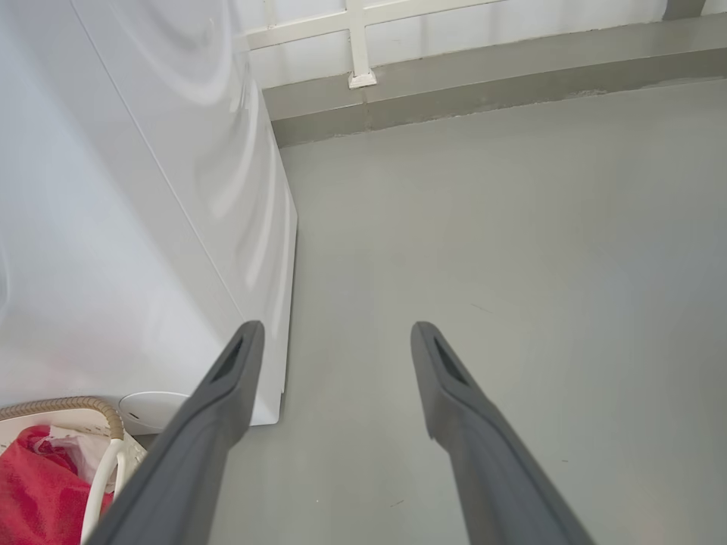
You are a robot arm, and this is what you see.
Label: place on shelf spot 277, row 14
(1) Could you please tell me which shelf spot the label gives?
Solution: The label gives shelf spot 277.
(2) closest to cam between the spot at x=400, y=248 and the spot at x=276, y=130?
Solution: The spot at x=400, y=248, by the look of it.
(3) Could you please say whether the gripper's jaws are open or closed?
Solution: They are open.
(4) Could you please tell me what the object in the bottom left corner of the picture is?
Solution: It is a light-coloured basket or container with a braided handle, holding something red.
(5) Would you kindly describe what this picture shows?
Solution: A two-fingered gripper is held above a smooth grey floor, with a large white appliance-like cabinet on the left, a container holding red material in the lower left corner, and a low ledge with white railings at the top.
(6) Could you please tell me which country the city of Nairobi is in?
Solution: Nairobi is in Kenya.
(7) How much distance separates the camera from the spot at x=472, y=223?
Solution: Estimated at 63.7 cm.
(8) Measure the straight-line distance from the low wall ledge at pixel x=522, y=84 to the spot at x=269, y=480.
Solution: My estimate is 94.3 cm.
